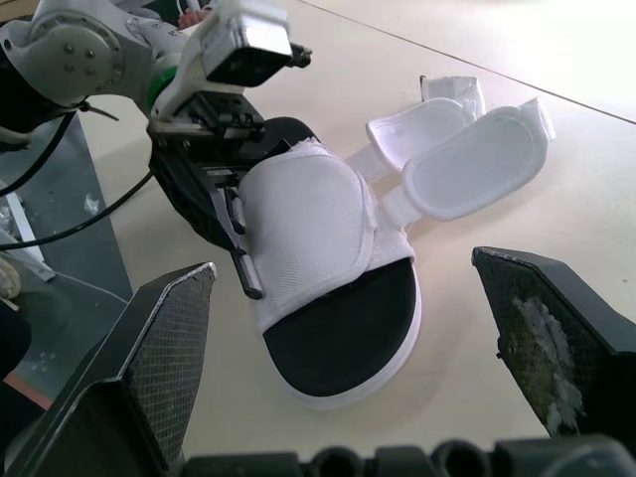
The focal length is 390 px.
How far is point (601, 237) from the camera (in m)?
0.198
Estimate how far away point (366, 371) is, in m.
0.166
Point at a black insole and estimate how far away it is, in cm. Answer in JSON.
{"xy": [314, 338], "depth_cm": 17.8}
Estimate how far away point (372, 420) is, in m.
0.158
